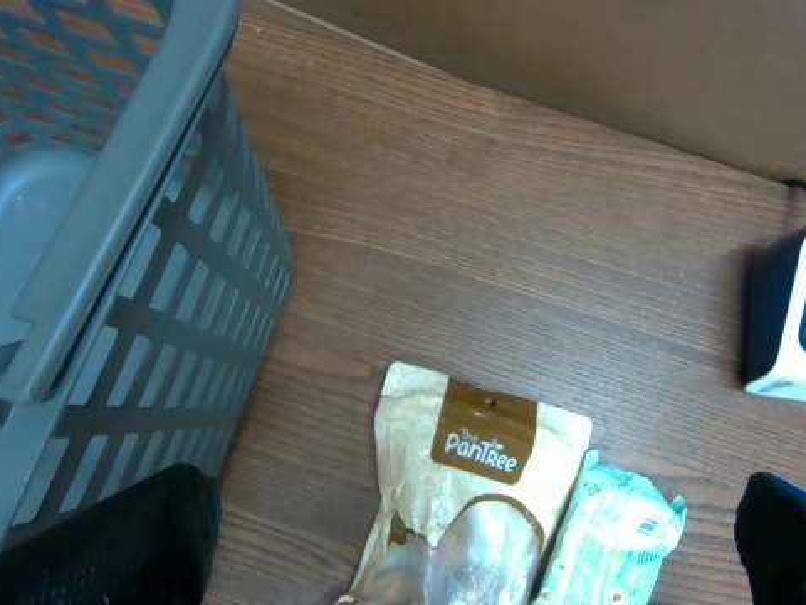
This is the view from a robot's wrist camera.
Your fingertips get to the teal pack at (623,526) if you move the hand ten centimetres right, twenty-three centimetres down and twenty centimetres forward.
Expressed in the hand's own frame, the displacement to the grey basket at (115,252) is ten centimetres left, two centimetres up and seven centimetres forward.
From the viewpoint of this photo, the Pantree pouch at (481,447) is thirty-seven centimetres away.
